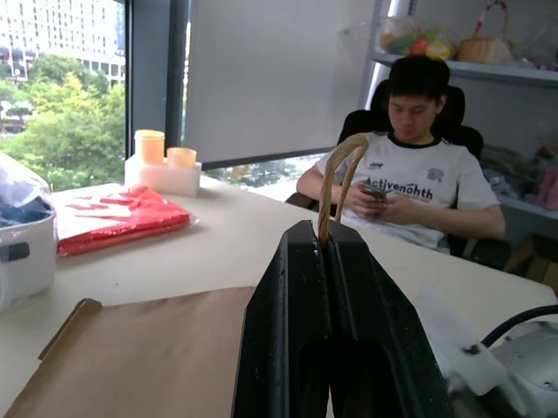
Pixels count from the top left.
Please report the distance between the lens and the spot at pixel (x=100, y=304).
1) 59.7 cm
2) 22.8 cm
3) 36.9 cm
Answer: 3
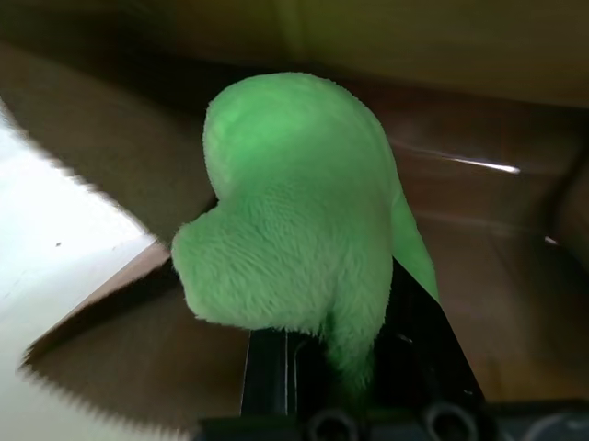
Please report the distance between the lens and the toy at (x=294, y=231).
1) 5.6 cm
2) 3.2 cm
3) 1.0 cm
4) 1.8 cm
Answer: 1
